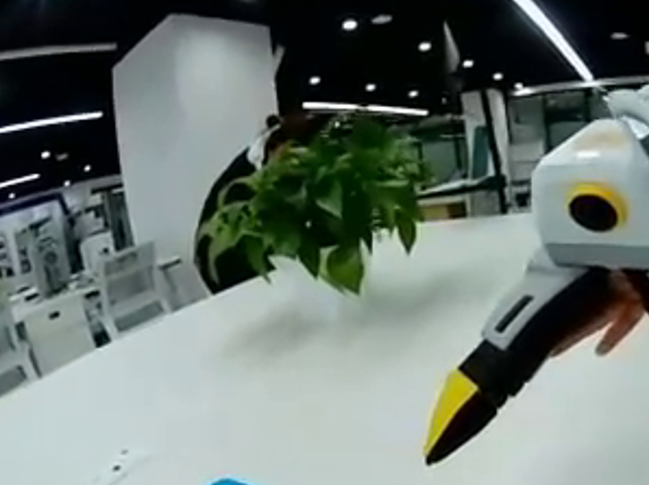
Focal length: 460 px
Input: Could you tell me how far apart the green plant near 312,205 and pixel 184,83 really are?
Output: About 2932 millimeters
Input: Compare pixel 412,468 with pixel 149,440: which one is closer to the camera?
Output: Pixel 412,468
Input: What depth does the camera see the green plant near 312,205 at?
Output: About 690 millimeters
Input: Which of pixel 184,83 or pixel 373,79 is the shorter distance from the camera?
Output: Pixel 184,83
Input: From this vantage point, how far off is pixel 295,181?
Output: About 724 millimeters
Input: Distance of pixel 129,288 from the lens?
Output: About 2746 millimeters
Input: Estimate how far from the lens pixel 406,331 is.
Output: About 649 millimeters
